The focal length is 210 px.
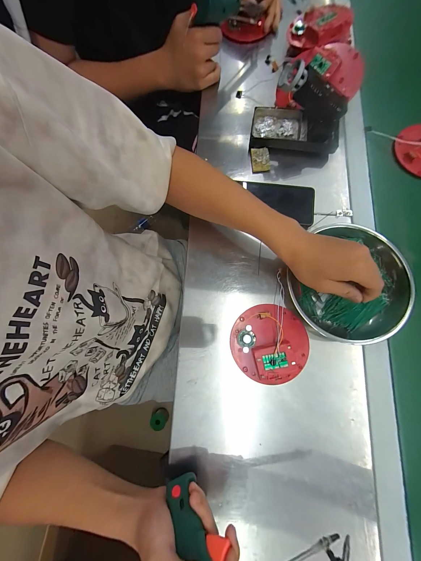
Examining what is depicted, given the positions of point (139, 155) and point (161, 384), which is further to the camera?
point (161, 384)

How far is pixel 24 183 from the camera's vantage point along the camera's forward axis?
6.37 inches

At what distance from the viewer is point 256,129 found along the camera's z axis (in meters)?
0.422

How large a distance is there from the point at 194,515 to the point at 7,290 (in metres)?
0.328

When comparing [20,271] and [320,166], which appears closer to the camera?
[20,271]

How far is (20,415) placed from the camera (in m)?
0.217

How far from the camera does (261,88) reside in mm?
457

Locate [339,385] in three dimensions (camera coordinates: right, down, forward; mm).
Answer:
(204, 166, 331)

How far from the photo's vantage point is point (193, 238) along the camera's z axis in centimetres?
43.7

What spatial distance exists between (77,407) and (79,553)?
81.3cm

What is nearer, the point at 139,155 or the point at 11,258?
the point at 11,258

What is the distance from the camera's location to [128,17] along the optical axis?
492 millimetres

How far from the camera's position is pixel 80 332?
0.237 metres

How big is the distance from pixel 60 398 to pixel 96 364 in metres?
0.062

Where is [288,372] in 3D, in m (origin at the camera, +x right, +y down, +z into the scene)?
(0.119, 0.140, 0.318)

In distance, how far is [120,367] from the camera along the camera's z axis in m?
0.420

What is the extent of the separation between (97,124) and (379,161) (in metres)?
0.539

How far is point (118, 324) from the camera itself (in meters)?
0.303

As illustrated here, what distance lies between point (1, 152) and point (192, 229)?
0.308 meters

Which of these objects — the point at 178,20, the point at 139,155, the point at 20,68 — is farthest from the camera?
the point at 178,20

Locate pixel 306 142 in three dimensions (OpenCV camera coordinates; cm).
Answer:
(18.5, -26.5, 40.4)

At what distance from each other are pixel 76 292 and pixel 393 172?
0.619m

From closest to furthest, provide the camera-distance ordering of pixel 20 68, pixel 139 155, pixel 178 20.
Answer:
pixel 20 68 → pixel 139 155 → pixel 178 20
